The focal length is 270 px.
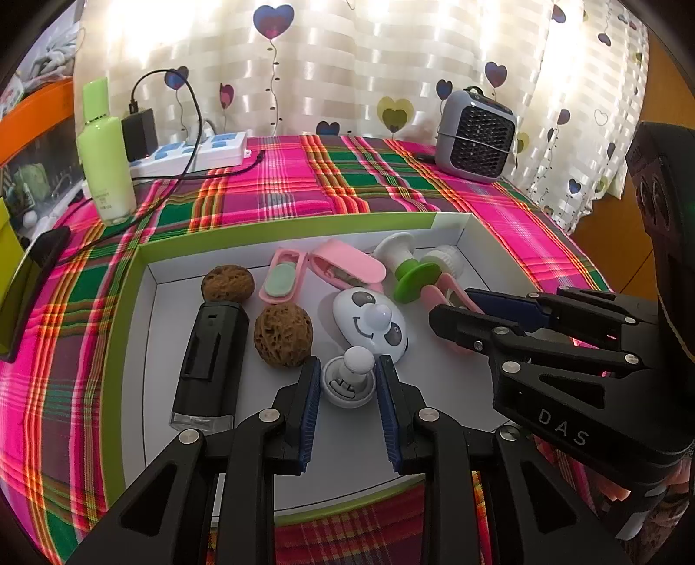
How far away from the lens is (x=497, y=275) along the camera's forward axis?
0.581 ft

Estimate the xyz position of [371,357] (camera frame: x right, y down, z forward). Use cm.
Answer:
(1.0, 2.4, 10.4)

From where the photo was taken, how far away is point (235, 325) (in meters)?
0.120

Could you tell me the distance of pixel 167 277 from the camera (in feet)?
0.480

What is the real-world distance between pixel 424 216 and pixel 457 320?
85 mm

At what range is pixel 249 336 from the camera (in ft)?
0.449

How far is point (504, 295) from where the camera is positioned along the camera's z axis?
0.133 m

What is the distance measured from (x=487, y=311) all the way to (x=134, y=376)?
197mm

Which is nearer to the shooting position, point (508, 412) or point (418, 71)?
point (508, 412)

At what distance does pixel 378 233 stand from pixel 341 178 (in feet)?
0.457

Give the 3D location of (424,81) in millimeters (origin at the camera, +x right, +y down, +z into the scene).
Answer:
(143, -396, 362)

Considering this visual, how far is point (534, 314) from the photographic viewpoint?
118 mm

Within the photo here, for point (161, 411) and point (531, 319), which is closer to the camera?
point (161, 411)

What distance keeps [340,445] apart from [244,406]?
0.048 meters

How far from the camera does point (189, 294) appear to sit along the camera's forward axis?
0.484ft

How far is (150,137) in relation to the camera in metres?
0.237

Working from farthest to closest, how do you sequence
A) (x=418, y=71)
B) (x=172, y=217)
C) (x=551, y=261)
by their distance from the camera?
(x=418, y=71) → (x=551, y=261) → (x=172, y=217)
